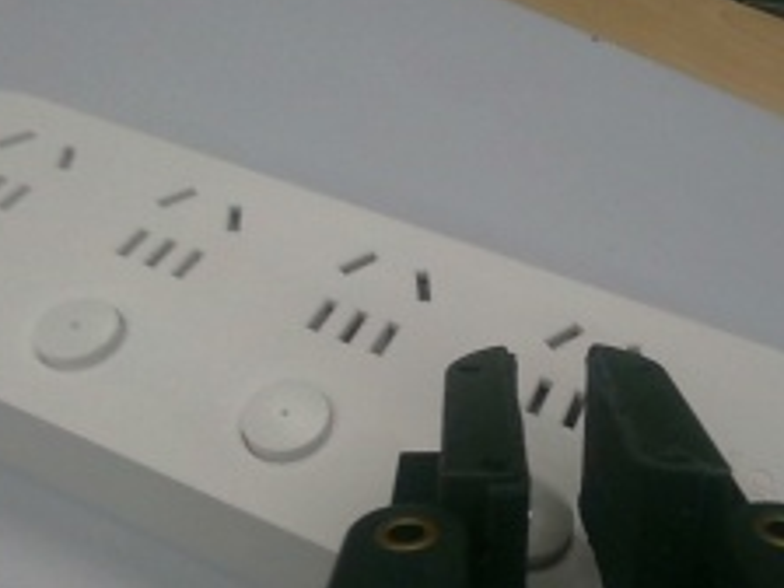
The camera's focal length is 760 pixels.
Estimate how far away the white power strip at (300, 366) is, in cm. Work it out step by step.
True span ≈ 6.9 cm
Edges: (215, 560), (368, 215)
Apparent span = sqrt((368 - 215)^2 + (560 - 215)^2) = 377 px
Depth = focal length * true span / apparent span = 760 * 6.9 / 377 = 13.9 cm
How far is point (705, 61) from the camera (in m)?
0.281
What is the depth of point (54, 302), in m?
0.133
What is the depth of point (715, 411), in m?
0.124
